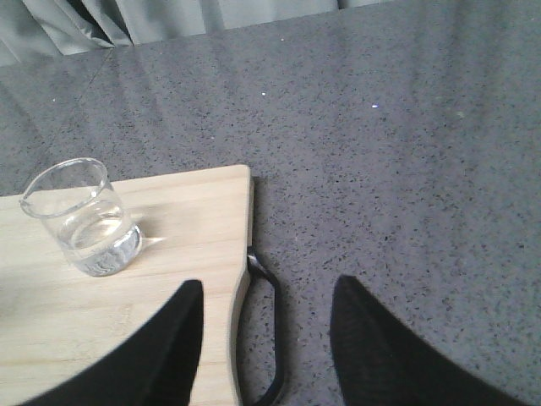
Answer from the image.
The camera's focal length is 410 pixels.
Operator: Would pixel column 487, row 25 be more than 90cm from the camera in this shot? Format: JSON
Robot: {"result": false}
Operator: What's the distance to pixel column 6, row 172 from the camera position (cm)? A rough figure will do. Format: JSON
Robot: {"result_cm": 41}
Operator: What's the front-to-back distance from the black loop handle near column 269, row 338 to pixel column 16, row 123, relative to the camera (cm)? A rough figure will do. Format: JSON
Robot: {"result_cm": 25}
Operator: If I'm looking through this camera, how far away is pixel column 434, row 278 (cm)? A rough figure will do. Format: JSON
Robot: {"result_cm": 24}
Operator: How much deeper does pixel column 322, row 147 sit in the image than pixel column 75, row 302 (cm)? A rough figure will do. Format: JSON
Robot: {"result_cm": 10}
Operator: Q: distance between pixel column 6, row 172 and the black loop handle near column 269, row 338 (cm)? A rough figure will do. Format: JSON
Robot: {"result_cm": 33}
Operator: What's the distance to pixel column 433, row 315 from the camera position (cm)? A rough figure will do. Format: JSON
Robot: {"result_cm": 23}
